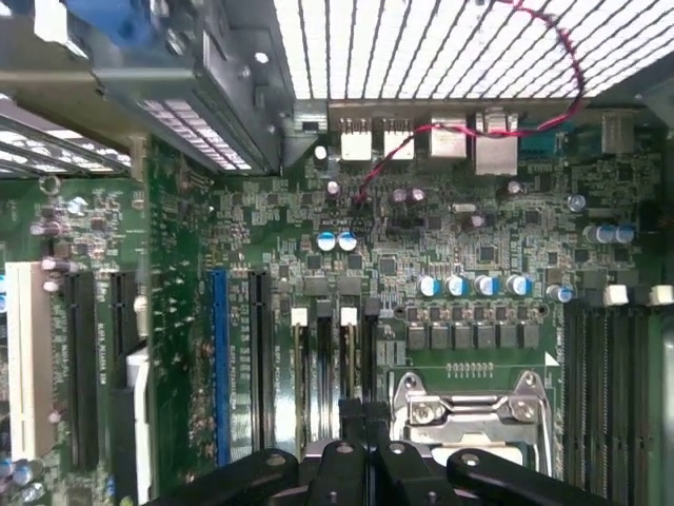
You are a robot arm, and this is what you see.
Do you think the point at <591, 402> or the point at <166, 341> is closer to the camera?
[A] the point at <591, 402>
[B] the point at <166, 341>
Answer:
B
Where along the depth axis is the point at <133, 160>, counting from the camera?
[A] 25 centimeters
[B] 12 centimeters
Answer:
B
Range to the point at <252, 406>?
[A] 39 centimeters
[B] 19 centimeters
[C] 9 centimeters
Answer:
B
